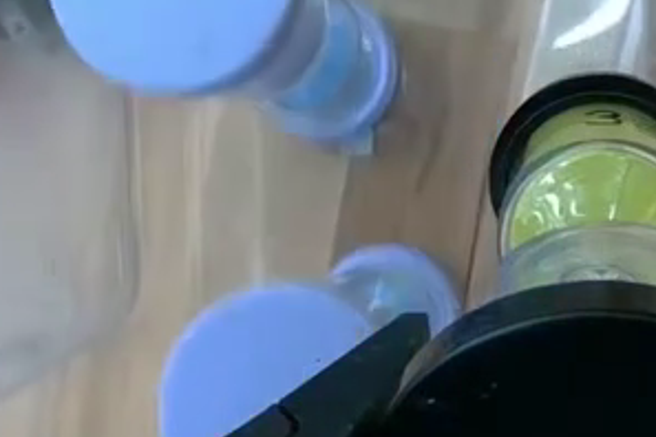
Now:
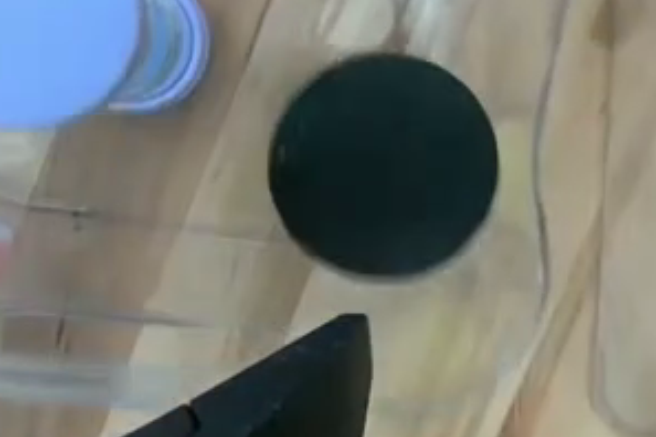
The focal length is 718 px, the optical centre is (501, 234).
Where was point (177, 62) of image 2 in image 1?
hidden
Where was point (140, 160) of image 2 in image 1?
hidden
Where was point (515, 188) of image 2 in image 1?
out of view
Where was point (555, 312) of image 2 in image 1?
out of view
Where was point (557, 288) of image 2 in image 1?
out of view
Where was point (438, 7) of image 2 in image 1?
hidden
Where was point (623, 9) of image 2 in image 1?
out of view
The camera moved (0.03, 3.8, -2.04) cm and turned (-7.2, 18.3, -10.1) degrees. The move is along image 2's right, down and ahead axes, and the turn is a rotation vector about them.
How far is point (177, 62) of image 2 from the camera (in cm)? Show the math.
In image 1: hidden, so can't triangulate
Depth by eye: about 20.6 cm
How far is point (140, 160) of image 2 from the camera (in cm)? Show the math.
In image 1: hidden, so can't triangulate
Depth by eye: about 22.4 cm
